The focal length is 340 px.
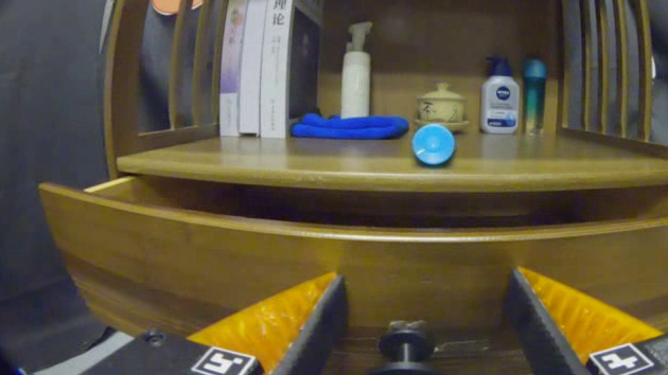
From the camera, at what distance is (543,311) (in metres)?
0.098

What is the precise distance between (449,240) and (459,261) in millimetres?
12

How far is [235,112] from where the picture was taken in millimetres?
438

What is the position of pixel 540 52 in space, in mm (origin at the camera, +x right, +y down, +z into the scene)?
(341, -262, 458)

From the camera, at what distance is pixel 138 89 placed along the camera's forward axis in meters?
0.906

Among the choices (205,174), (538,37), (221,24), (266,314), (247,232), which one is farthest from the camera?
(538,37)

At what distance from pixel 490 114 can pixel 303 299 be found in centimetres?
46.8

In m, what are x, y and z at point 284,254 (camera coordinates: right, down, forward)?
(-0.024, 0.036, 0.156)

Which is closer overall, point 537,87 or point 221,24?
point 221,24

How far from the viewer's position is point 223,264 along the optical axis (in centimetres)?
16.6

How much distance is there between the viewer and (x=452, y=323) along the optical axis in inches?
5.83

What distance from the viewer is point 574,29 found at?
0.386m

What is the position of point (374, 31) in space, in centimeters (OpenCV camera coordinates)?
(5.6, -29.6, 51.0)

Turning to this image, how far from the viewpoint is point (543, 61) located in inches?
18.07

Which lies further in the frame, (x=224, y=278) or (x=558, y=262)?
(x=224, y=278)

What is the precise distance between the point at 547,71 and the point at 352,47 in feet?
1.107

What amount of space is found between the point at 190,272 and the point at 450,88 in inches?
19.54

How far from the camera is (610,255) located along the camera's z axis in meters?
0.122

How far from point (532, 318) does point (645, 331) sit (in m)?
0.044

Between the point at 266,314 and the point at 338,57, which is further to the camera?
the point at 338,57

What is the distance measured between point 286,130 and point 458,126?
0.797 ft

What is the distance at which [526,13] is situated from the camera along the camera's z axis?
1.449ft

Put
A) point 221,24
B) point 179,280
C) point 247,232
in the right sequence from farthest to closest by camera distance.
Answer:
point 221,24, point 179,280, point 247,232
